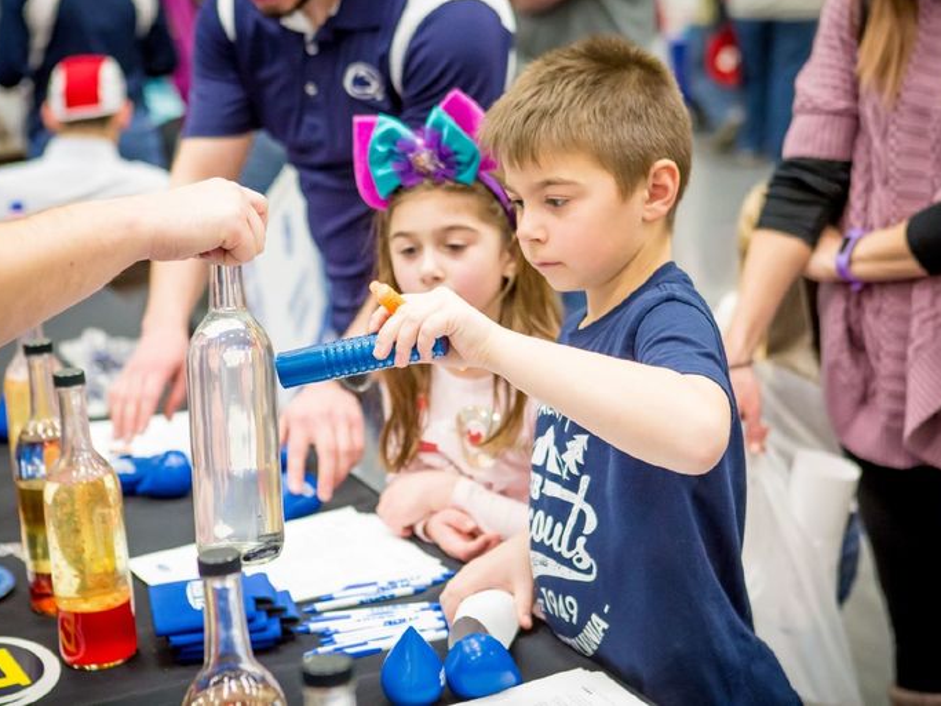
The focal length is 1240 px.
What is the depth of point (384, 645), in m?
1.283
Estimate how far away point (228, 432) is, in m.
1.363
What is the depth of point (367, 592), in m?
1.414
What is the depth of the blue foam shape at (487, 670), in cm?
117.2
